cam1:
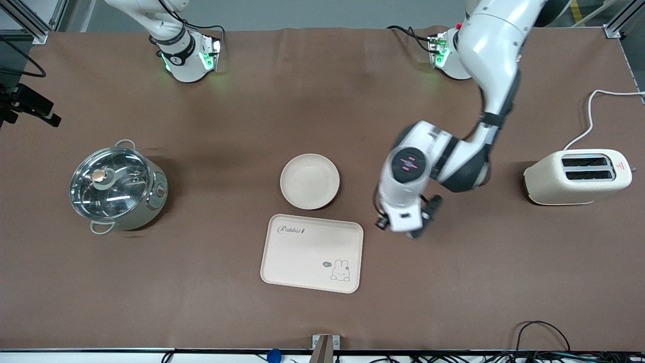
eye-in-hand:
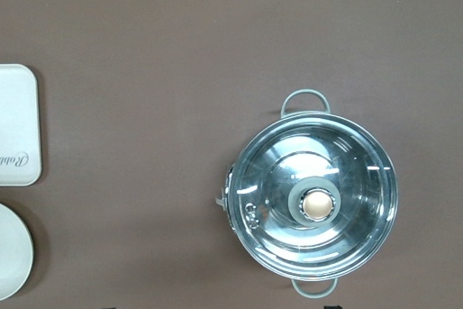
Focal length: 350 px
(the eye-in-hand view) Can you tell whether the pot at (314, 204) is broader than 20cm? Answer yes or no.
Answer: Yes
